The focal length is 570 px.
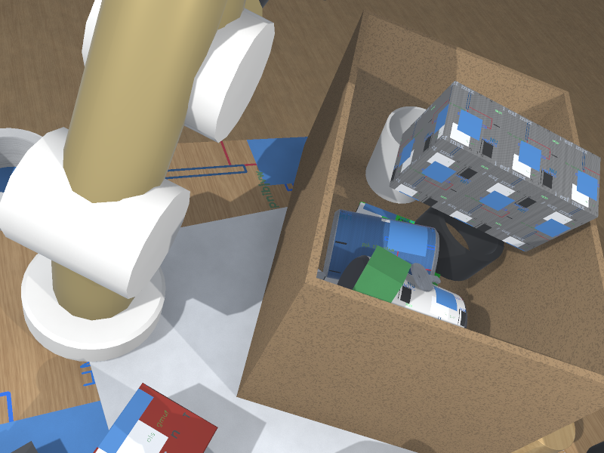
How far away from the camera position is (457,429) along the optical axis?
523mm

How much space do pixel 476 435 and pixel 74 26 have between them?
219.6 centimetres

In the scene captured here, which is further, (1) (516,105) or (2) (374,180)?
(1) (516,105)

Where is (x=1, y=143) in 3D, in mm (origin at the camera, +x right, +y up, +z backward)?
(-319, 88, -604)

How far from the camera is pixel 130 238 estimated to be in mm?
410

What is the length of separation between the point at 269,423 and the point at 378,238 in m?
0.211

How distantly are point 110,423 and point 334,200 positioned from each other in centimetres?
38.6

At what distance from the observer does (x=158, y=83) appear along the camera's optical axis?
37.2 centimetres

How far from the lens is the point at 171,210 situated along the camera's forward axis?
0.441 meters

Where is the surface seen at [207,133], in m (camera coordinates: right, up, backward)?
(-0.071, 0.069, -0.423)

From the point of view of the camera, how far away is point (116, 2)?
1.160 feet

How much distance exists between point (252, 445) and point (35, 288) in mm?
249

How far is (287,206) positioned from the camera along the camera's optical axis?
2.382 feet

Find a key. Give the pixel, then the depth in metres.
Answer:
(423, 277), 0.518 metres

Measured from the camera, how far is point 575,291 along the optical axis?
516 millimetres

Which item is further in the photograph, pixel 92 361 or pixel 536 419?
pixel 92 361

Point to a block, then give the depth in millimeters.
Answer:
[383, 275], 456 millimeters

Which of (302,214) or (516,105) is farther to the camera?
(516,105)

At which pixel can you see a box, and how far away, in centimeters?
(496, 170), 48.4 centimeters

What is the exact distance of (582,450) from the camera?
644 mm
